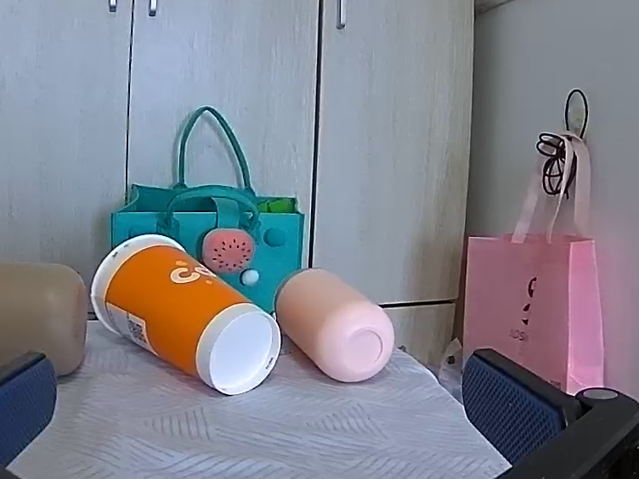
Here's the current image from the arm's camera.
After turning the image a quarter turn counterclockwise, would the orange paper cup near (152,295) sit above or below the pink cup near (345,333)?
Below
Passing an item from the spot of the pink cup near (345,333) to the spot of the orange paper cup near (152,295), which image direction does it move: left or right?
Left
